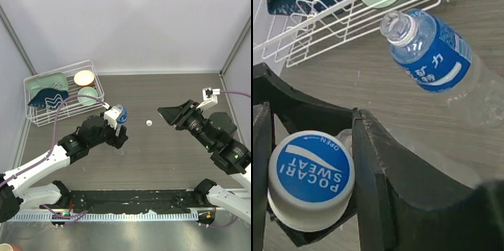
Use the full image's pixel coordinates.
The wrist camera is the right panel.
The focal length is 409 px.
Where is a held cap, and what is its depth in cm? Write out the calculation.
Pixel: (311, 179)
Edges: (311, 130), (311, 232)
Size in the image = 232 - 130 = 102 px
Actual size ≈ 3.2 cm
Distance from the camera = focal length * actual size / size in the image = 409 * 3.2 / 102 = 12.8 cm
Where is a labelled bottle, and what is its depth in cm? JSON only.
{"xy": [442, 65], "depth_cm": 39.2}
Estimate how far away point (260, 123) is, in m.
0.127
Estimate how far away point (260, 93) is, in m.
0.287
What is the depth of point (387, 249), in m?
0.079
